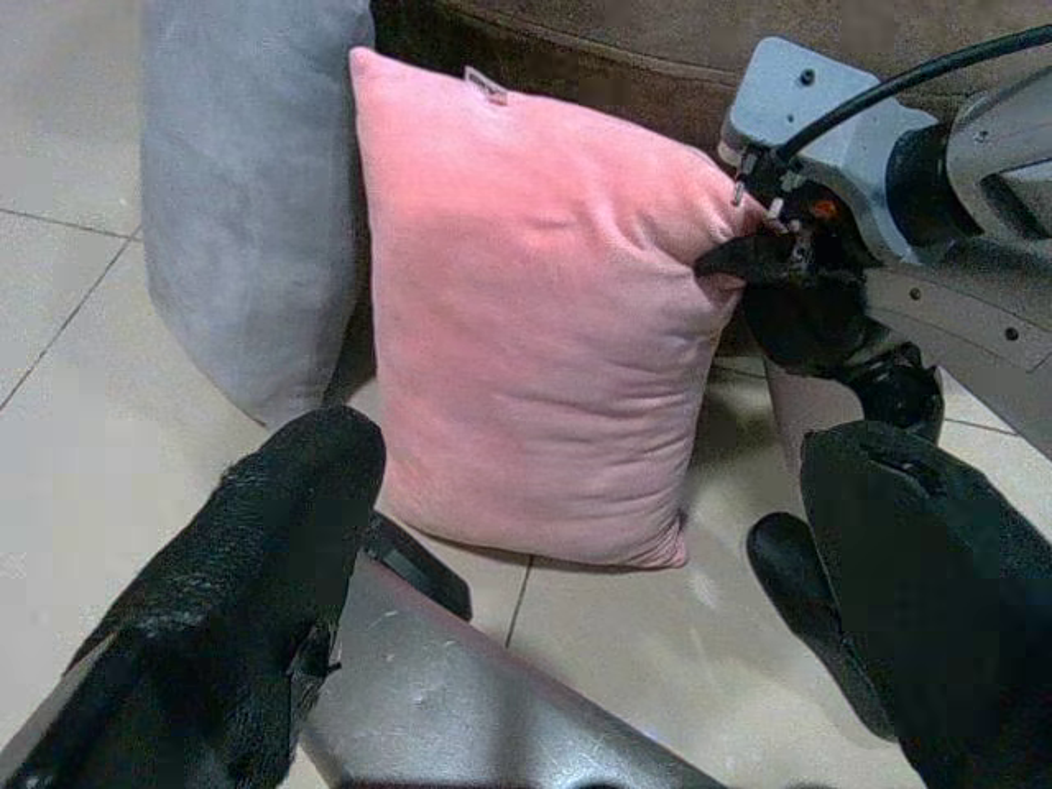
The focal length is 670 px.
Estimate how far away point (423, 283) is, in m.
0.42
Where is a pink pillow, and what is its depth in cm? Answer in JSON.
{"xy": [549, 327], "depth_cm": 39.8}
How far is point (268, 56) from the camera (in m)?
0.42
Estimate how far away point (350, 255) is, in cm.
53.4
